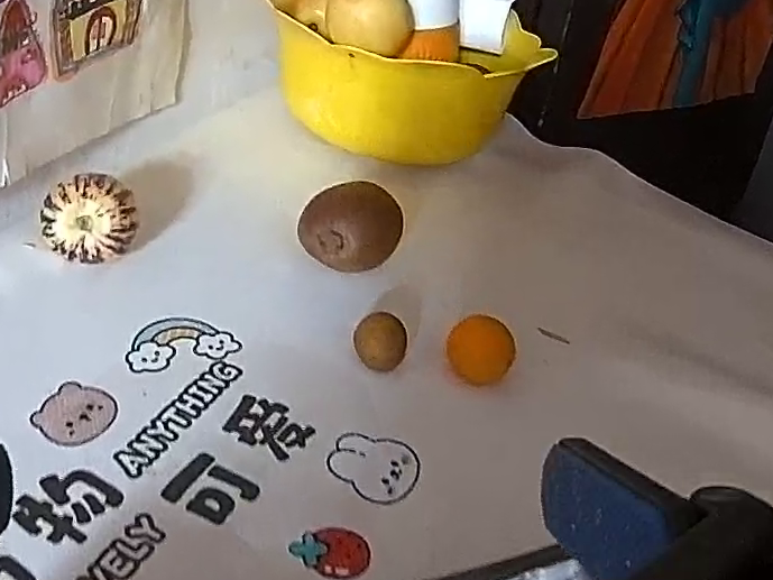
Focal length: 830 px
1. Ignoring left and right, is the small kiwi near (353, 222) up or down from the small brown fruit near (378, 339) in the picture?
up
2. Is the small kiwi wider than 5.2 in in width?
no
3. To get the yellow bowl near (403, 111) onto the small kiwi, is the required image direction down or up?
down
